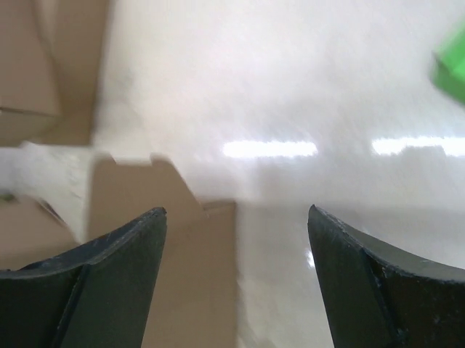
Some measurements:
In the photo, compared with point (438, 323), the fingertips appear higher.
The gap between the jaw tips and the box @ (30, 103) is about 23.3 centimeters.
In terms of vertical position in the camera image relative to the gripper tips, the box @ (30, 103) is further up.
